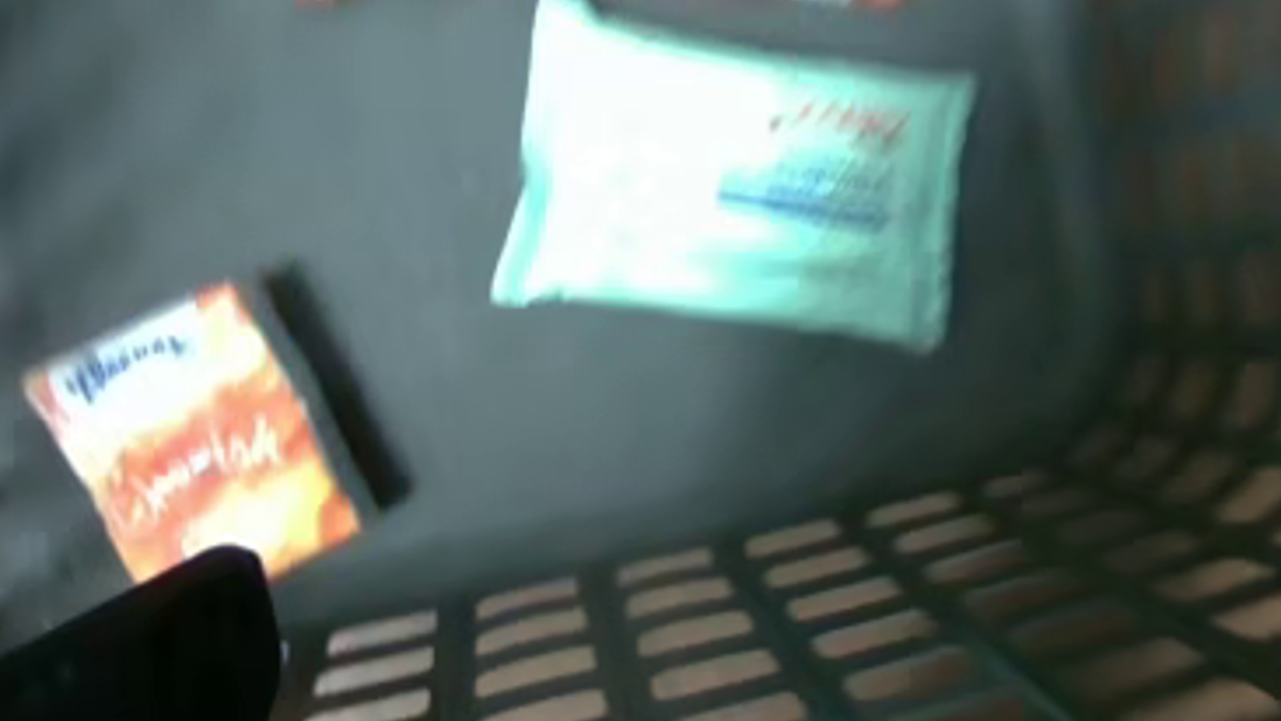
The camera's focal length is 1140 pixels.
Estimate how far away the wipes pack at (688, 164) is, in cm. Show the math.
True size ≈ 12.2 cm
Edge pixels: (524, 145), (952, 195)
Size in pixels = √((952 - 524)² + (195 - 145)²) = 431 px
Depth = focal length · true size / size in pixels = 1140 · 12.2 / 431 = 32.3 cm
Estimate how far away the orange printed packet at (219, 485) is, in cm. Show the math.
True size ≈ 6.9 cm
Edge pixels: (127, 327), (270, 572)
Size in pixels = √((270 - 127)² + (572 - 327)²) = 284 px
Depth = focal length · true size / size in pixels = 1140 · 6.9 / 284 = 27.7 cm
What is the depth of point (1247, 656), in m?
0.21
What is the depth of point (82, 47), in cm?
29.9
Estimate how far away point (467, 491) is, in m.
0.31
